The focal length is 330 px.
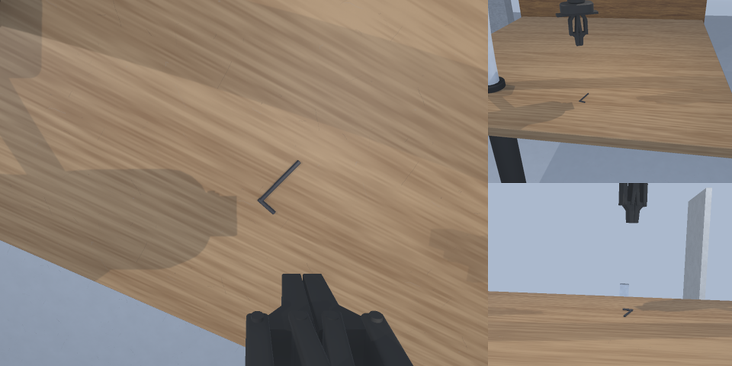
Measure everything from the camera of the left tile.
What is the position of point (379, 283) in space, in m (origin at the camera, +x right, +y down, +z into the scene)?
(0.137, 0.101, 0.335)

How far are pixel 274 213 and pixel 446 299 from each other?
20.2 centimetres

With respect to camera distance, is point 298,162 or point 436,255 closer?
point 298,162

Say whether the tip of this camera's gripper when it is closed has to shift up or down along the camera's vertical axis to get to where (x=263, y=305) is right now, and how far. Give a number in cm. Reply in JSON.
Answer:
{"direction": "down", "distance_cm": 8.0}

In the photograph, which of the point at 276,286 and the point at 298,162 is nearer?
the point at 298,162

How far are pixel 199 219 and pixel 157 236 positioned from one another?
46 mm

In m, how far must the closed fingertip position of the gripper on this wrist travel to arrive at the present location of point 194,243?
0.194

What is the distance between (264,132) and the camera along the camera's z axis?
29.6cm

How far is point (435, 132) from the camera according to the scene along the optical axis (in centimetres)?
29.2

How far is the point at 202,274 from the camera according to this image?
33.8 centimetres

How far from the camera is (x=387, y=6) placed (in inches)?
10.45

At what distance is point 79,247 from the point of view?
332 mm

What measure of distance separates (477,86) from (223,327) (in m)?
0.331

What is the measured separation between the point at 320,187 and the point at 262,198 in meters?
0.054

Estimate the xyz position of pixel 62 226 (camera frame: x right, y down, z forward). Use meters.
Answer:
(-0.179, 0.043, 0.326)

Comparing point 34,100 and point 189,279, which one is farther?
point 189,279

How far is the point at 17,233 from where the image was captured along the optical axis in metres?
0.330

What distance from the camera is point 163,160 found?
30.5 centimetres

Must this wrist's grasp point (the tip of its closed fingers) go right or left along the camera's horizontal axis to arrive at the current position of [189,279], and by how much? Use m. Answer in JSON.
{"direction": "left", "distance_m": 0.081}

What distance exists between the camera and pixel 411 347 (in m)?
0.356

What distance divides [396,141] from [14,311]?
1538 millimetres

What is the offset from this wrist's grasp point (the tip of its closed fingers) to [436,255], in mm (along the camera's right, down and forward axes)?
(163, 24, 176)

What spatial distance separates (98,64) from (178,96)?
7.2cm

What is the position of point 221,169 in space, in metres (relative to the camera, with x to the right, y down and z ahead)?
(-0.021, -0.012, 0.306)

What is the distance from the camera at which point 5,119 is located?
11.75 inches
